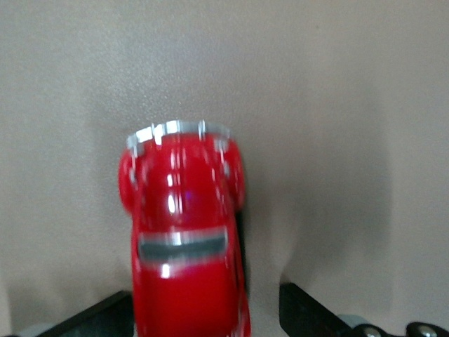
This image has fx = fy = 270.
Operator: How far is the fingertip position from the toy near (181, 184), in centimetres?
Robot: 8.5 centimetres
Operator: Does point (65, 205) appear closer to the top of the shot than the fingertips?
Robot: yes
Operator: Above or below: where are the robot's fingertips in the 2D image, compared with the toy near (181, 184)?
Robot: below
